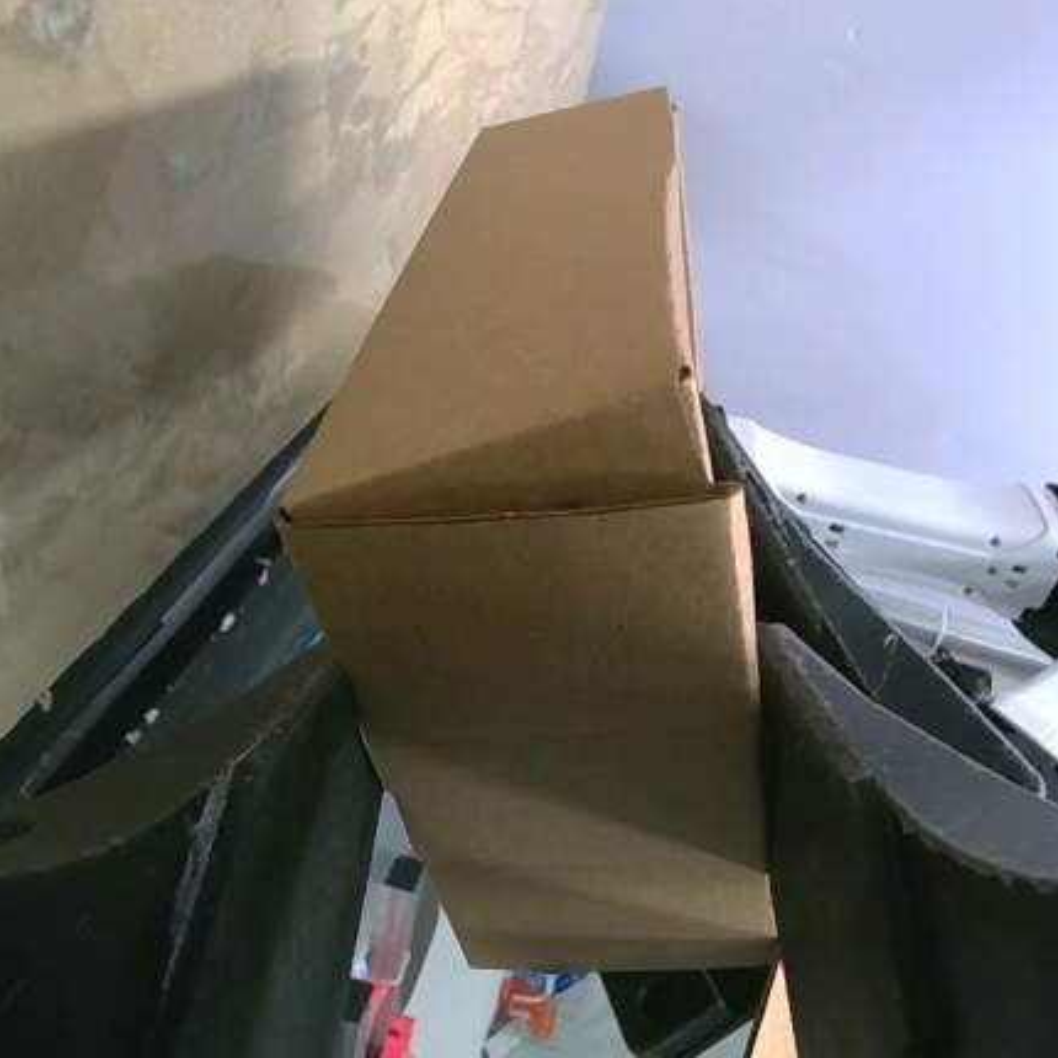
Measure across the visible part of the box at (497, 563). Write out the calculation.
Physical span: about 5.1 cm
Opposite edges: (311, 597), (744, 520)
Span in pixels = sqrt((744 - 311)^2 + (597 - 520)^2) = 440 px
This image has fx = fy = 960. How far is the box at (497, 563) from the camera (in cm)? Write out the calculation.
Distance from the camera = focal length * physical span / span in pixels = 960 * 5.1 / 440 = 11.1 cm
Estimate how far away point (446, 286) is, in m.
0.149
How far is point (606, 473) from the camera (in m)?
0.107
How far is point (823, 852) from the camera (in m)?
0.096
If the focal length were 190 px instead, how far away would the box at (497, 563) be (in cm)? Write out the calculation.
Distance from the camera = focal length * physical span / span in pixels = 190 * 5.1 / 440 = 2.2 cm
